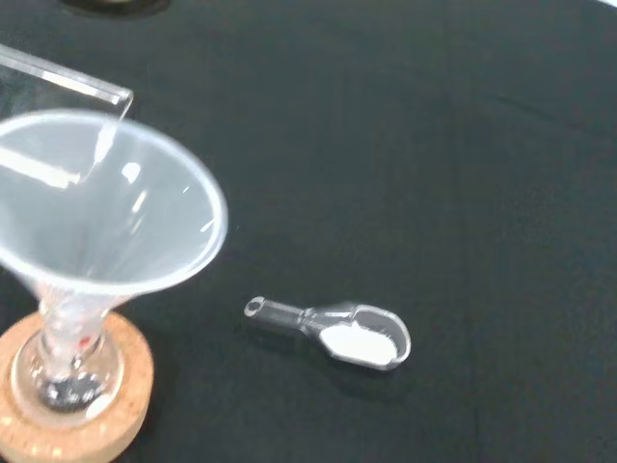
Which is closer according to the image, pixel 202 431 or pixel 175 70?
pixel 202 431

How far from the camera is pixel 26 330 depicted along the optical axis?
0.296m

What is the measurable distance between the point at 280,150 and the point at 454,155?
0.552ft

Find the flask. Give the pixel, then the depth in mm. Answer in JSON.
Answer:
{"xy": [69, 378], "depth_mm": 271}

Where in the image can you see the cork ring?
(106, 424)

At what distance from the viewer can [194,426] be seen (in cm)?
32.2

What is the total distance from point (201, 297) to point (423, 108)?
0.308 meters

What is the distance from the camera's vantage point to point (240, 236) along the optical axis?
16.06 inches

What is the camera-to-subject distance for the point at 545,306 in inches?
17.98

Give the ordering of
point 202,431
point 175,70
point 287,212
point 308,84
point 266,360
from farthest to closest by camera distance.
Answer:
point 308,84, point 175,70, point 287,212, point 266,360, point 202,431

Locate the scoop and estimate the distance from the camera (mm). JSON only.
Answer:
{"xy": [342, 333], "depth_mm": 369}

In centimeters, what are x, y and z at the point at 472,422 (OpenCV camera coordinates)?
(10.2, 12.0, 37.6)

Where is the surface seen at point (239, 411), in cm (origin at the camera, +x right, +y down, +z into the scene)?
(-4.1, 10.1, 33.5)

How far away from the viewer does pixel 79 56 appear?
46.6 cm

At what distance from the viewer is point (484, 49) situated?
67.1cm

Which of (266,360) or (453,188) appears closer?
(266,360)

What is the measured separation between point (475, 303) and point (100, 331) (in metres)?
0.278

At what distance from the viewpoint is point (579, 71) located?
70.7 centimetres

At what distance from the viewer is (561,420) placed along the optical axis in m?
0.397

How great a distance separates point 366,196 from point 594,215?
229 millimetres
